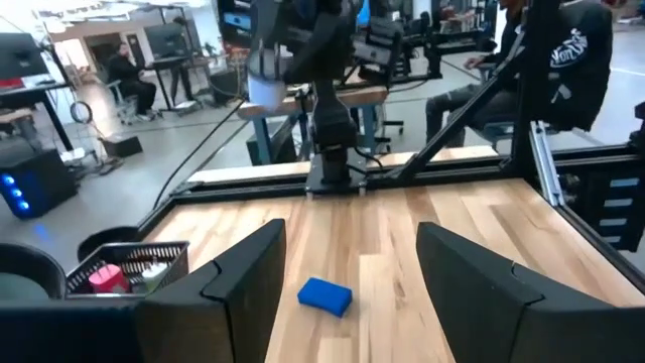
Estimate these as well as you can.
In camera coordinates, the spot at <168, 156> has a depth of 3.83m.
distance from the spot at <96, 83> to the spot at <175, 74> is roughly 0.98m
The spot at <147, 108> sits 4.54m from the camera.
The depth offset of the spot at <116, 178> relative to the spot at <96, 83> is -0.62m.
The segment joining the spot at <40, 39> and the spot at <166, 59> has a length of 1.32m.
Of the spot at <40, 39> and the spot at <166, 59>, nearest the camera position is the spot at <40, 39>.
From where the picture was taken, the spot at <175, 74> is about 4.61m away.
